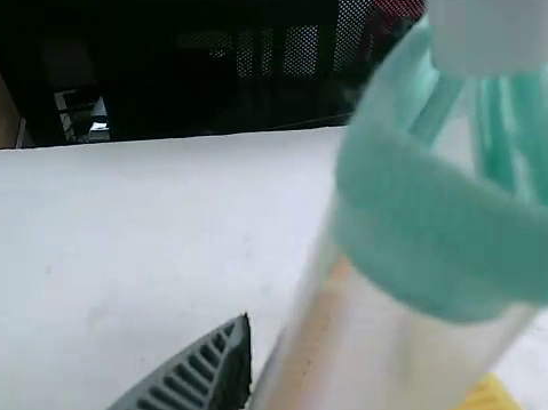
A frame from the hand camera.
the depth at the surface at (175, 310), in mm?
314 millimeters.
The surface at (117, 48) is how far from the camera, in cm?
57.1 centimeters.
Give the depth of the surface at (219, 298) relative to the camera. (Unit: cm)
32.3 centimeters.
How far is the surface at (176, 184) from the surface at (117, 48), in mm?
233 millimeters.
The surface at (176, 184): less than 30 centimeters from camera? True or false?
False.
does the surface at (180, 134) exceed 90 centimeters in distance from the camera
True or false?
False.
